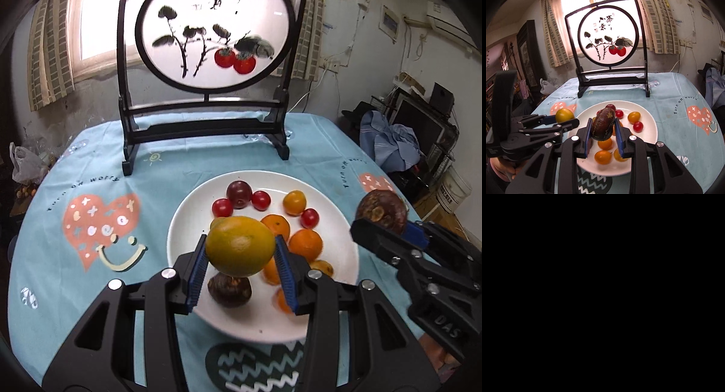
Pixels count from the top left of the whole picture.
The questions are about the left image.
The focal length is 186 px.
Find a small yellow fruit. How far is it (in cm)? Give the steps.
Location: (294, 202)
Opposite edges: (294, 190), (294, 216)
Span in the image = 216 - 190 = 26 px
Physical span ≈ 4.0 cm
Distance from the camera = focal length · physical span / span in the image = 186 · 4.0 / 26 = 28.6 cm
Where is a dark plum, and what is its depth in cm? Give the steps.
Location: (239, 194)
Opposite edges: (232, 182), (247, 206)
Span in the image = √((247 - 232)² + (206 - 182)²) = 28 px
Physical span ≈ 4.1 cm
Distance from the camera = focal length · physical span / span in the image = 186 · 4.1 / 28 = 27.2 cm
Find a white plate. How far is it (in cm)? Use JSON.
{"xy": [187, 241], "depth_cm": 22.3}
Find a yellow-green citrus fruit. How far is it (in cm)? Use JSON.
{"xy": [239, 246], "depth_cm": 9.5}
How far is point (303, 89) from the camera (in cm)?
95.0
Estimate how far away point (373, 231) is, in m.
0.09
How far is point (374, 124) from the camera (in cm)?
86.6
